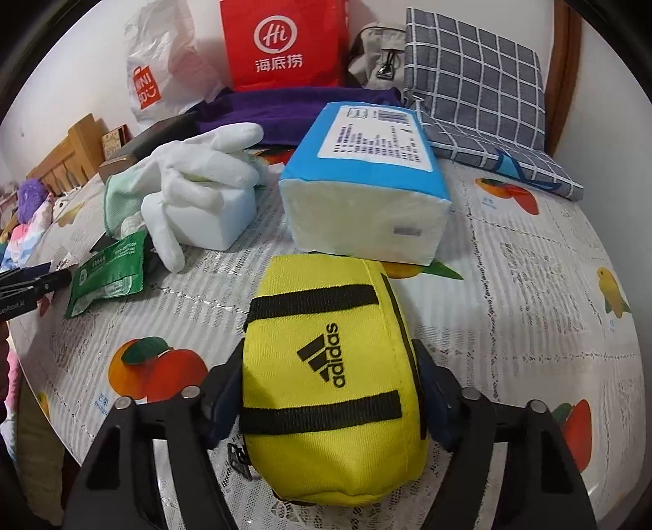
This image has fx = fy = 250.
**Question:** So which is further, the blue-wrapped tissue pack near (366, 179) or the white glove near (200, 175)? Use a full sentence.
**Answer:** As for the blue-wrapped tissue pack near (366, 179) and the white glove near (200, 175), the farther away is the white glove.

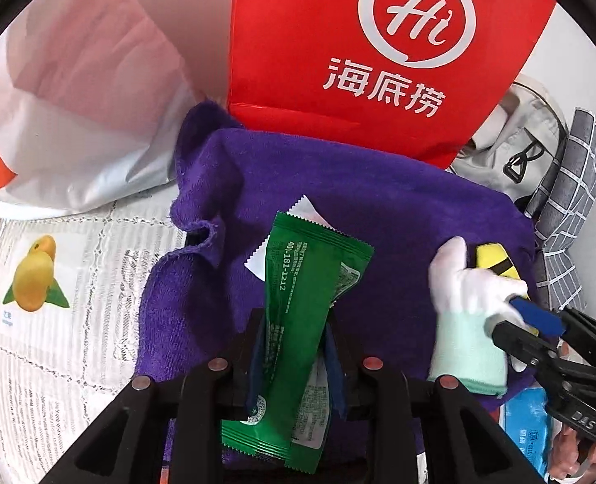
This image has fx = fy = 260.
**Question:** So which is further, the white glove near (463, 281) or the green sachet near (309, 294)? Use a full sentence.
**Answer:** As for the white glove near (463, 281) and the green sachet near (309, 294), the farther away is the white glove.

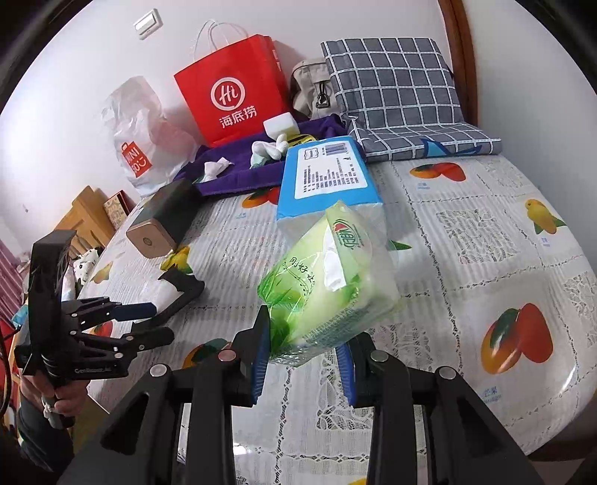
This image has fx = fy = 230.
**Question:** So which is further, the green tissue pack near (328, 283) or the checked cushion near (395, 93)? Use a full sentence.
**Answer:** As for the green tissue pack near (328, 283) and the checked cushion near (395, 93), the farther away is the checked cushion.

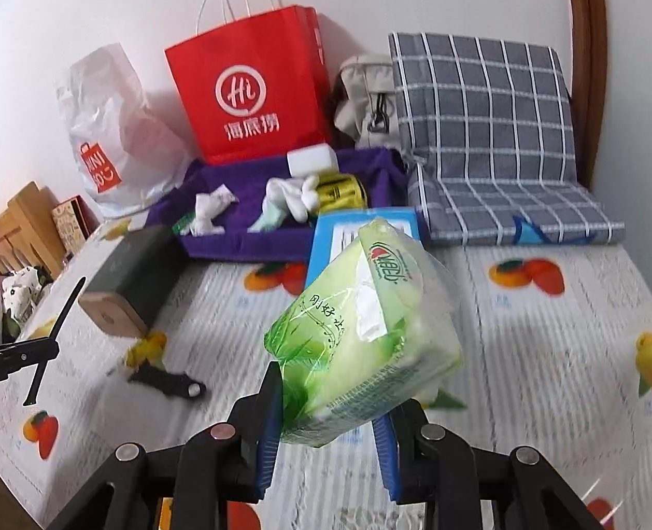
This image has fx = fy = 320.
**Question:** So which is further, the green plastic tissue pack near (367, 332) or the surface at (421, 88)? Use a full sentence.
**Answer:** As for the green plastic tissue pack near (367, 332) and the surface at (421, 88), the farther away is the surface at (421, 88).

